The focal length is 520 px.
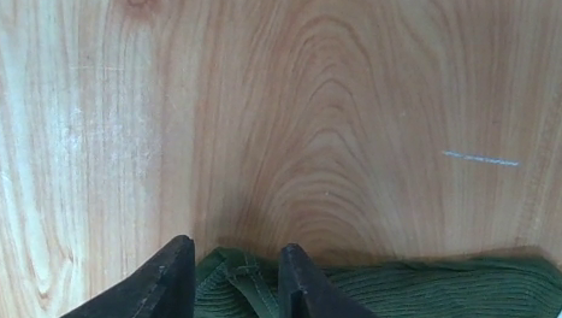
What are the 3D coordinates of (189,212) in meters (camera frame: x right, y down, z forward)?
(-0.028, 0.016, 0.153)

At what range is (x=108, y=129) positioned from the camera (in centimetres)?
14.3

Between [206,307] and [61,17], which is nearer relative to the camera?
[61,17]

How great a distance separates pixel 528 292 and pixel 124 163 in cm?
13.2

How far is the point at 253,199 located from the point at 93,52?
60 mm

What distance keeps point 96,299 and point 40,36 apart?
75 mm

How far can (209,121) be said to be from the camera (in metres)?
0.144

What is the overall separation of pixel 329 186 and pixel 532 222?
65 mm

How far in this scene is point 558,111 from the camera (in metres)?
0.148

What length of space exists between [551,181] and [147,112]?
120 mm

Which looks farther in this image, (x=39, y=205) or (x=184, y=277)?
(x=39, y=205)

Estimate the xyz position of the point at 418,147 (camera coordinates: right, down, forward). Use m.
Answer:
(0.039, -0.003, 0.150)

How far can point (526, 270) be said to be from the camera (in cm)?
16.3

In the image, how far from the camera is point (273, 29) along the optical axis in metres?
0.136

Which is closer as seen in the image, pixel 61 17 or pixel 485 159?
pixel 61 17

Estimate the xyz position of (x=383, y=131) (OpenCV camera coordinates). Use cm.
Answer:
(2.9, -0.7, 14.8)

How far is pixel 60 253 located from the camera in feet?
0.511

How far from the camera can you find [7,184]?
147 mm

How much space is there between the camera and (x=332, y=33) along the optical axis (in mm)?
137

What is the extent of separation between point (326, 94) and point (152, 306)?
7.6 centimetres

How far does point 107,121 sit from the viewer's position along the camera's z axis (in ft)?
0.465
